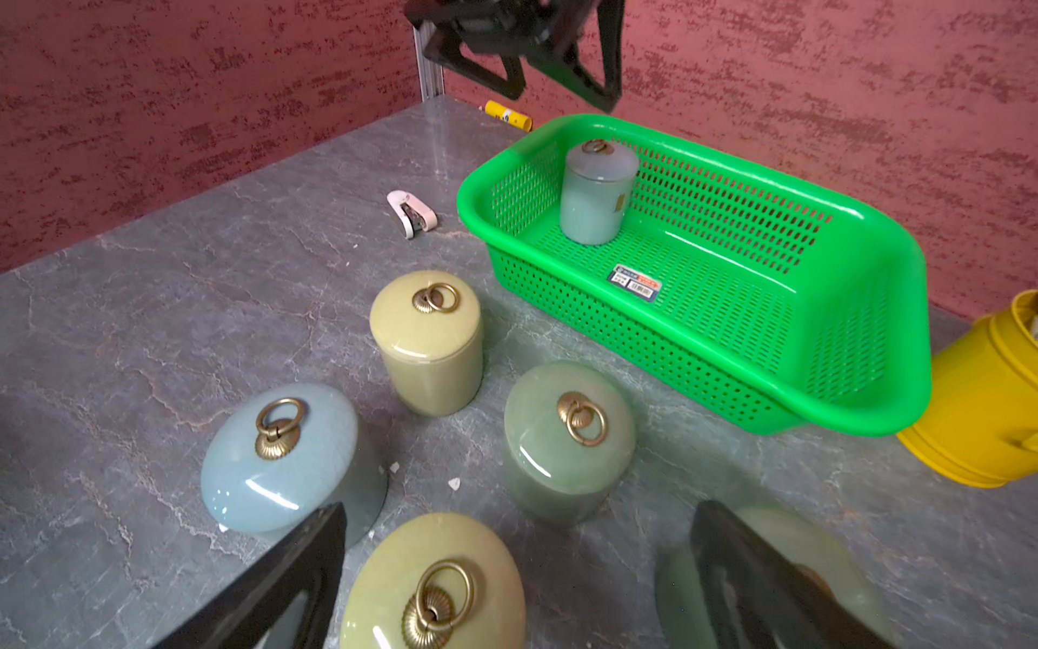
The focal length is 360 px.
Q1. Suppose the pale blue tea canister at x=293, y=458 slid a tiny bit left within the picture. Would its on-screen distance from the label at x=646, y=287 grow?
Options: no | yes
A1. yes

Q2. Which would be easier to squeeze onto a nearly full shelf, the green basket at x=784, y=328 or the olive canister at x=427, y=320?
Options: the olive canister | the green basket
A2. the olive canister

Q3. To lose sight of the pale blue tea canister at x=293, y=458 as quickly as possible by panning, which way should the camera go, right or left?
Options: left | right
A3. right

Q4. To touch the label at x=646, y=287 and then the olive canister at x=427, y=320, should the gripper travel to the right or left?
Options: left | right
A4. left

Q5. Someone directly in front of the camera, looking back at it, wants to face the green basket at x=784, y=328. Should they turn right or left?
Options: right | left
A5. left

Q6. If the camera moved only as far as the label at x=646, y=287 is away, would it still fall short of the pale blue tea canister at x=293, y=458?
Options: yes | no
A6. no

